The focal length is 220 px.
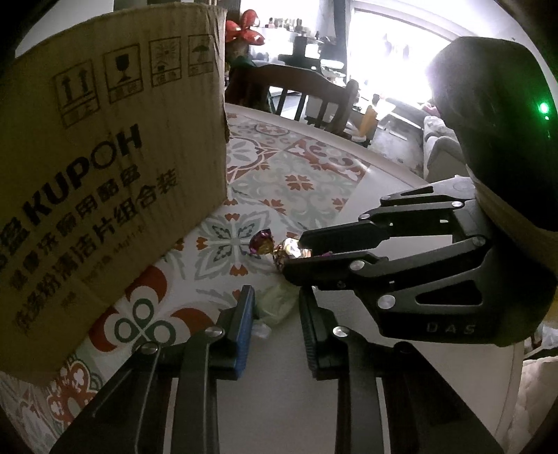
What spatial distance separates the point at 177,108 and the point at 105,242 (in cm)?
7.9

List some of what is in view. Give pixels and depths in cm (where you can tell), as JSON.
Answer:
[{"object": "red flower decoration", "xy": [243, 31]}, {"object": "sofa", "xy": [439, 147], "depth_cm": 107.8}, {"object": "pale green wrapped candy", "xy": [275, 304], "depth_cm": 11.9}]

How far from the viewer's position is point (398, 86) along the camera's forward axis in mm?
2779

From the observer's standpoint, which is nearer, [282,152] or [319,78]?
[282,152]

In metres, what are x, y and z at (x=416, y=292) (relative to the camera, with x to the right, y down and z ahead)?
(0.051, 0.020, 0.065)

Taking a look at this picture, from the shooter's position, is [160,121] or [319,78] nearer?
[160,121]

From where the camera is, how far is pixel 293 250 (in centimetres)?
13.5

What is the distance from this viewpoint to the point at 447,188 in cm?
10.6

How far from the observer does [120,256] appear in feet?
0.333

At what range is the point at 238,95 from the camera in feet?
1.660

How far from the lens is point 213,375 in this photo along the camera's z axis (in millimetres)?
60

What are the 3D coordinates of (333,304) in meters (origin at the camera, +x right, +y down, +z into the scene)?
(0.037, 0.043, 0.129)

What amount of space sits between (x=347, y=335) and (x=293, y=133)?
0.281 m

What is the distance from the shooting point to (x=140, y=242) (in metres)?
0.112

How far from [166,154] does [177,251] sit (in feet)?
0.241

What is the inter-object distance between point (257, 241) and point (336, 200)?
0.092m

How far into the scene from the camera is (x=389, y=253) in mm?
161

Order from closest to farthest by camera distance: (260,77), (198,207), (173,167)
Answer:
(173,167)
(198,207)
(260,77)
